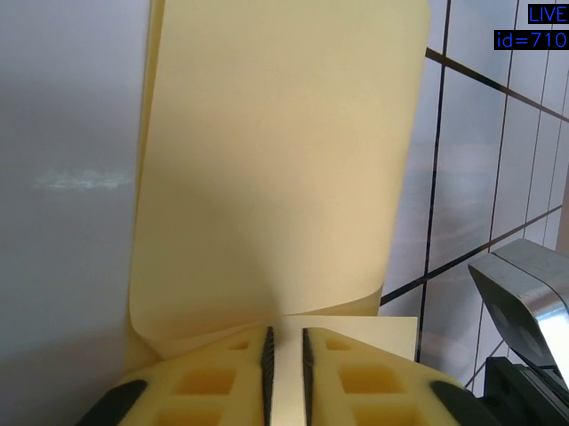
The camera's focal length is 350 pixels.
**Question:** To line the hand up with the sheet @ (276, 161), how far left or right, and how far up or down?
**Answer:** Left 0 cm and up 4 cm

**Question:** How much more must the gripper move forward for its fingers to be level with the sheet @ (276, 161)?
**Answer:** 2 cm

